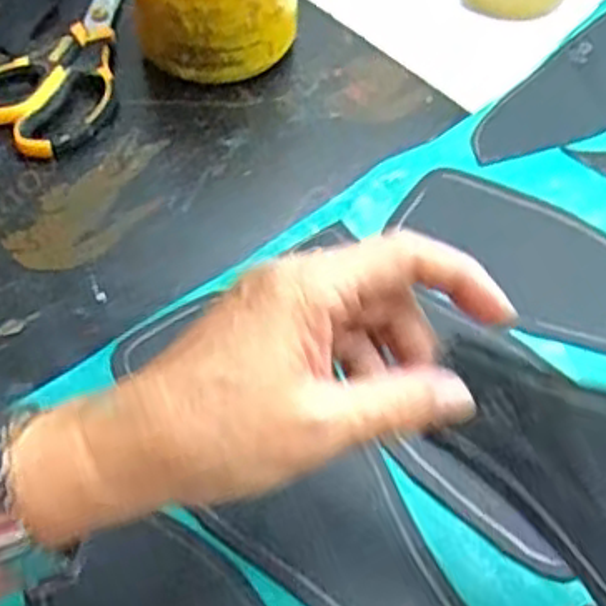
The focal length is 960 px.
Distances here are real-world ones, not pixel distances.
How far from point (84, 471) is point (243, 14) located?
0.991 ft

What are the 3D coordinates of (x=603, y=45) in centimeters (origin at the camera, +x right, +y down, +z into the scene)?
(17.1, -14.7, 54.4)

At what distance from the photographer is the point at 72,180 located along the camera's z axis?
0.520 m

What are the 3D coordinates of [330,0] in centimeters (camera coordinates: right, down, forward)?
(1.8, -19.7, 61.6)

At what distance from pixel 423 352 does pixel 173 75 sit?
0.962ft

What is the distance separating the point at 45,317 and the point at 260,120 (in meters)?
0.169

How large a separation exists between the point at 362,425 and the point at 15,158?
30.8cm

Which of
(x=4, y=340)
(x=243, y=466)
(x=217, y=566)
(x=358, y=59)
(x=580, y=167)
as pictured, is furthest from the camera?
(x=358, y=59)

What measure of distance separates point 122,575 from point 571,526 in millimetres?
168

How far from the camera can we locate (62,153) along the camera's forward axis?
531 mm

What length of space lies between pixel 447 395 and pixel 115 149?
283mm

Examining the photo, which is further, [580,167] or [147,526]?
[580,167]

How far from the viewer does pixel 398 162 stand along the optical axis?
50.9 centimetres

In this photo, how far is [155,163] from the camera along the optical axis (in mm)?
524

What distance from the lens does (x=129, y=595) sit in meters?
0.366

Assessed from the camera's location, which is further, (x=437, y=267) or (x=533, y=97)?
(x=533, y=97)

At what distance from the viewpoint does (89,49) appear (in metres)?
0.565

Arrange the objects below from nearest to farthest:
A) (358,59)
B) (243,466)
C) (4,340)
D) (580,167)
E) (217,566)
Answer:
(243,466), (217,566), (4,340), (580,167), (358,59)

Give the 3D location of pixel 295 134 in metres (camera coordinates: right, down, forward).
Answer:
(-0.004, -0.095, 0.533)

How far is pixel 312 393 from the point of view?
11.91 inches

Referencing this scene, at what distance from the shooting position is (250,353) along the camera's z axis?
0.972 ft

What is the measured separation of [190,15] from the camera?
20.27 inches

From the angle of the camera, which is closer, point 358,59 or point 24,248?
point 24,248
